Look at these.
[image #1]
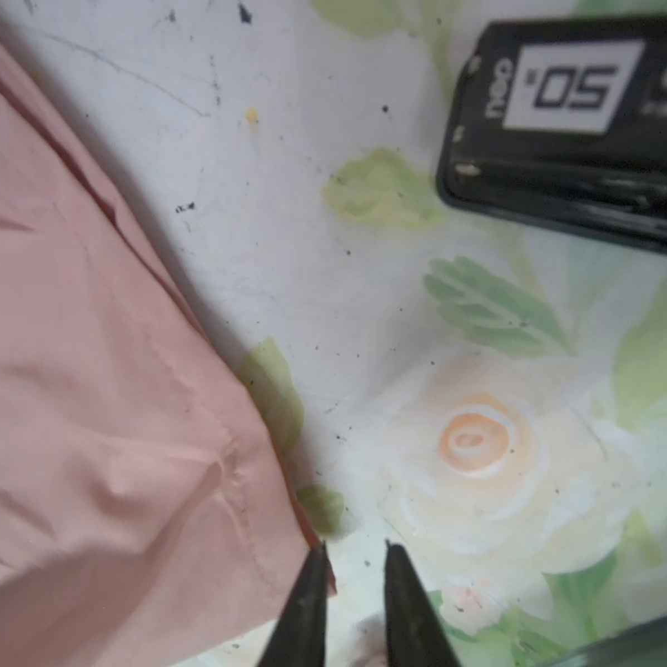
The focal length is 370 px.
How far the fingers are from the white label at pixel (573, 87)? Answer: It measures 11 centimetres.
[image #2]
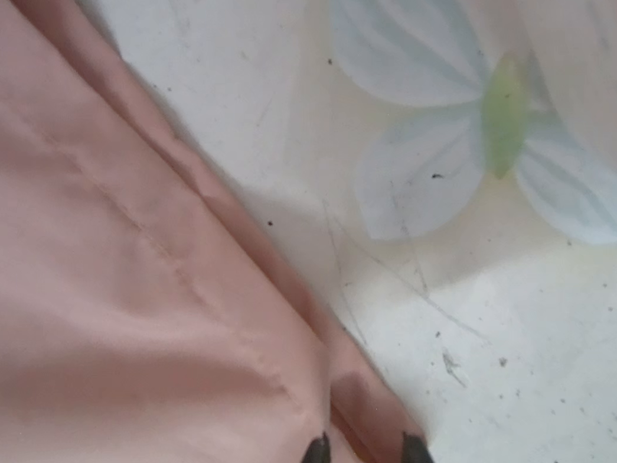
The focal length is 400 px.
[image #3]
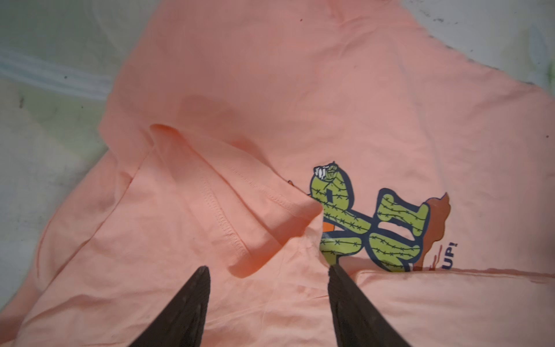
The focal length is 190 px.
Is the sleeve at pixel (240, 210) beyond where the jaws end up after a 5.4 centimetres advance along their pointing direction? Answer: Yes
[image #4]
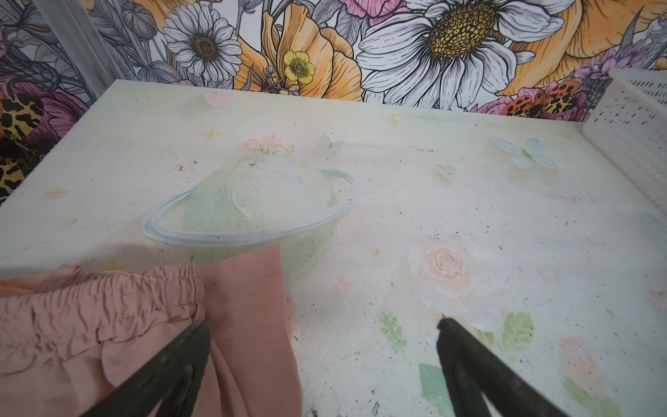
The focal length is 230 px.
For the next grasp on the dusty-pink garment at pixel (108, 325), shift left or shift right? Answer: Should be left.
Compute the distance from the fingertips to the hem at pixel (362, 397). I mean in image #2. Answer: The gap is 4 centimetres.
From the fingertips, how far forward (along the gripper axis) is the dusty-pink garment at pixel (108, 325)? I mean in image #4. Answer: 5 centimetres ahead.
